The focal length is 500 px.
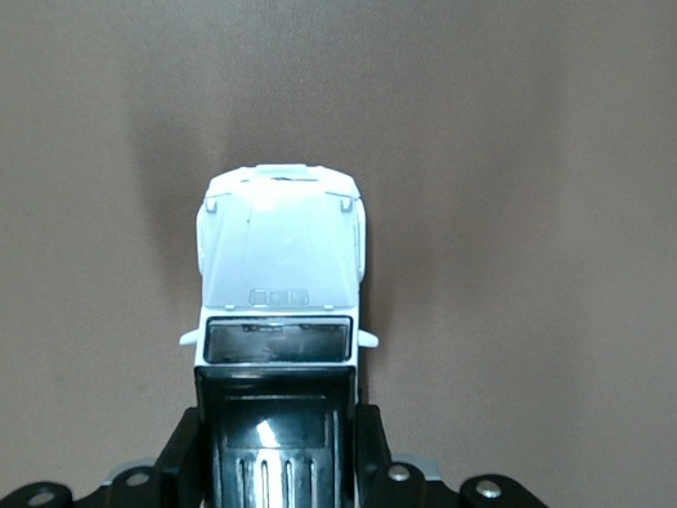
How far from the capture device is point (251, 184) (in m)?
0.146

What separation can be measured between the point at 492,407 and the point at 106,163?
16.4 cm

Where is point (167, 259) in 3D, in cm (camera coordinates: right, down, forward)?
(-6.0, 0.2, 17.3)

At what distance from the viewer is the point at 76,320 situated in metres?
0.177

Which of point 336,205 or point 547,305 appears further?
point 547,305

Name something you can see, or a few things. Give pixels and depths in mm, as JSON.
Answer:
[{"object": "white jeep toy", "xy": [278, 265], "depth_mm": 145}]

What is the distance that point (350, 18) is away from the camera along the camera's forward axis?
0.159 meters

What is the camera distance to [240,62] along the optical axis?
0.528ft

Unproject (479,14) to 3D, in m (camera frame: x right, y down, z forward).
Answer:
(0.045, -0.077, 0.160)

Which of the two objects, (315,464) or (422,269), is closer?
(315,464)

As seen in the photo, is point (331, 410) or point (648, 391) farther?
point (648, 391)

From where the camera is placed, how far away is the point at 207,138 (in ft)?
0.543

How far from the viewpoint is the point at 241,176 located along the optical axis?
149mm

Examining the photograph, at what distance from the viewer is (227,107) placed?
0.537ft

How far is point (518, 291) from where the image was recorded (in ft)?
0.589

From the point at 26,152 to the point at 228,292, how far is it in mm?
90

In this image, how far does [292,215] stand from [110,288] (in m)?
0.078
